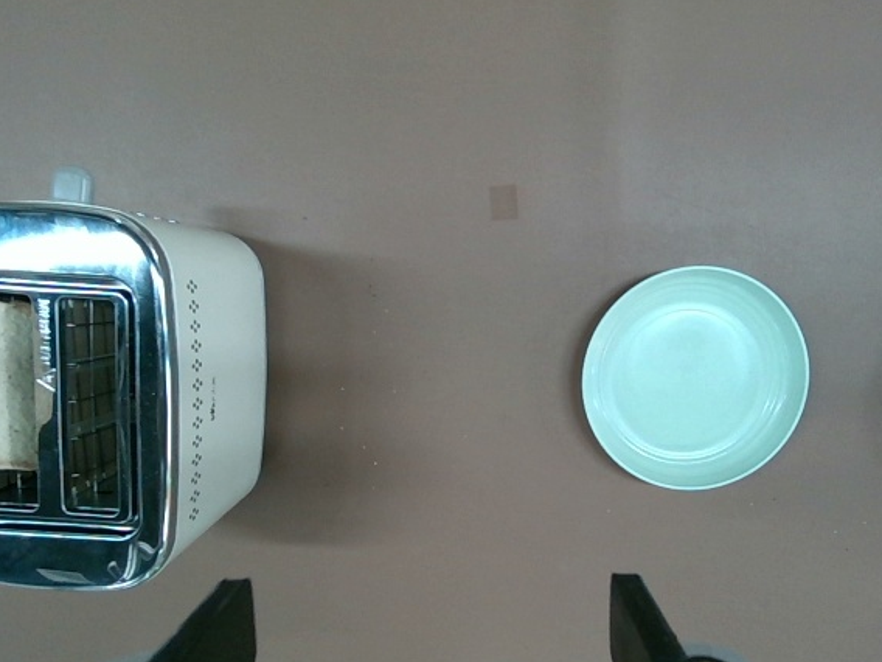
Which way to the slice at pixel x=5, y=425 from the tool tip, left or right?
left
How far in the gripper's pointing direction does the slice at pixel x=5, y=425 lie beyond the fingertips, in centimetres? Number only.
20.6
